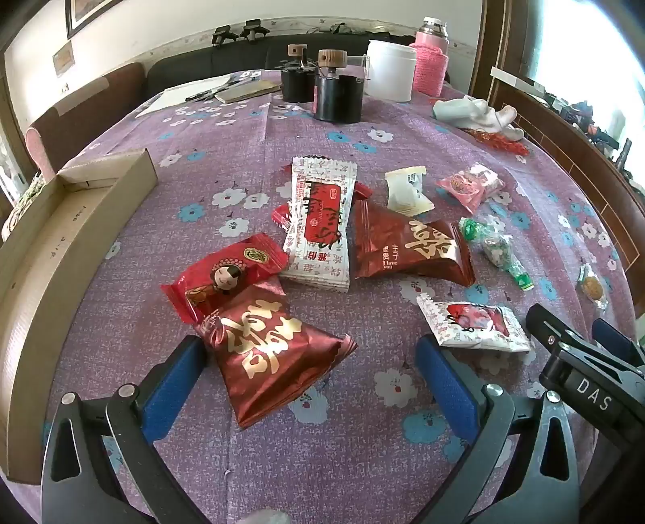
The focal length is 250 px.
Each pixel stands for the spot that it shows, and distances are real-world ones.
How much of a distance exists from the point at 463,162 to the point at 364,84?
247 millimetres

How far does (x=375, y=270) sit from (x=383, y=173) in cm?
11.0

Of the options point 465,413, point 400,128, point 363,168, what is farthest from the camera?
point 400,128

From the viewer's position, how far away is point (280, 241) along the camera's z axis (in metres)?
0.150

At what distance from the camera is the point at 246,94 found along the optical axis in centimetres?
34.5

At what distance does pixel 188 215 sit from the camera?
166 millimetres

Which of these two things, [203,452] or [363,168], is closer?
[203,452]

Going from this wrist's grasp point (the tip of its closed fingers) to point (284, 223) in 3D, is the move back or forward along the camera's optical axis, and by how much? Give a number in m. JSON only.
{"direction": "forward", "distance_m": 0.024}

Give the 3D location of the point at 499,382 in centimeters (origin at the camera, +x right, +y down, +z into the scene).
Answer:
(10.1, 6.3, 9.3)

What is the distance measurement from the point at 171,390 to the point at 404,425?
0.321 ft

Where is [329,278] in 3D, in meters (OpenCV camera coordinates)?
(0.009, 0.007, 0.125)

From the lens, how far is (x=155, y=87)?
3.362 ft

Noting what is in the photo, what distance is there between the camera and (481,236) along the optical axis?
5.54 inches

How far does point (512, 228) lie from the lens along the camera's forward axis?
0.527ft

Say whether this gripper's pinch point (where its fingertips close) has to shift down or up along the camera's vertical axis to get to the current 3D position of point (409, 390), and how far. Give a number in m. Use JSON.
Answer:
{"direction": "down", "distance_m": 0.024}

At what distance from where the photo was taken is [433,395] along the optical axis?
3.38 inches

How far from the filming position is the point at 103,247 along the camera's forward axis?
14.3 centimetres

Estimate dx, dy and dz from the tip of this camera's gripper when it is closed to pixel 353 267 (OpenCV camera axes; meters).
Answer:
(0.024, -0.033, 0.007)

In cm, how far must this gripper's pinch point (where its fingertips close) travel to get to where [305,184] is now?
8.1

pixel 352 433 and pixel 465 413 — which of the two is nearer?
pixel 465 413

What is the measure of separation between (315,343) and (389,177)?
144 millimetres

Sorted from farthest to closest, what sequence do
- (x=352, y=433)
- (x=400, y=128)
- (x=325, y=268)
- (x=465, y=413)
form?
(x=400, y=128) → (x=325, y=268) → (x=352, y=433) → (x=465, y=413)

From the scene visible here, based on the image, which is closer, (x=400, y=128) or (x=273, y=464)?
(x=273, y=464)

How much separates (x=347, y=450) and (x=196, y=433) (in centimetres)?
6.7

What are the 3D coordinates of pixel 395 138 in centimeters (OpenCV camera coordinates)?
(9.2, -13.7, 23.4)

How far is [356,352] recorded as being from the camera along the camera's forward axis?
0.361 feet

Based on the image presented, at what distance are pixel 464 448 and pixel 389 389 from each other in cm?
5.2
